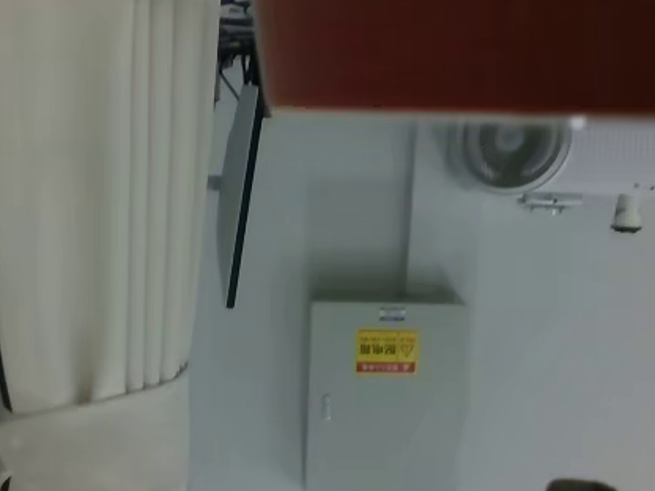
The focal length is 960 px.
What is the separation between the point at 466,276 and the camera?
3023 mm

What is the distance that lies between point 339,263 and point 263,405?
0.516m

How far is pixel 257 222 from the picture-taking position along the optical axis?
9.590ft

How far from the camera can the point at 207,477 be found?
3051 millimetres

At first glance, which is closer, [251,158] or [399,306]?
[251,158]

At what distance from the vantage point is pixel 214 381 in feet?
9.820

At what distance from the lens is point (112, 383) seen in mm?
738

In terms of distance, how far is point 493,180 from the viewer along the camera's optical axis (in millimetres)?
2796

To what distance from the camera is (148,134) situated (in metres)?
0.709

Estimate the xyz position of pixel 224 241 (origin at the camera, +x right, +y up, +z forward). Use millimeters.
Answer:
(-169, 7, 1561)

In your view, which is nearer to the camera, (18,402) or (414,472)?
(18,402)

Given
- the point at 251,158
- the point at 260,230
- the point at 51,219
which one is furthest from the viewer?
the point at 260,230

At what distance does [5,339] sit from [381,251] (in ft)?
7.607

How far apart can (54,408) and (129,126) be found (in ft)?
0.743

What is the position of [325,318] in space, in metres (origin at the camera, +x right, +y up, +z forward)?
(-0.007, -0.227, 2.954)

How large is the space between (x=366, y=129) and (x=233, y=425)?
1020mm

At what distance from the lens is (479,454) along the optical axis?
312.5 cm

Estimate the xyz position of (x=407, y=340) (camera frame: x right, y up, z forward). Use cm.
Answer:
(24.8, -29.8, 299.5)

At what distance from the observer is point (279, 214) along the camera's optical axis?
9.604ft

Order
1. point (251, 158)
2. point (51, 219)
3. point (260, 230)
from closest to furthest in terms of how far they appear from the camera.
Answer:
point (51, 219), point (251, 158), point (260, 230)

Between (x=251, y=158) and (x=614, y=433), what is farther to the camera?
(x=614, y=433)

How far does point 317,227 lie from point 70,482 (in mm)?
2228

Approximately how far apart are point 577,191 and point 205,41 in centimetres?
220.7
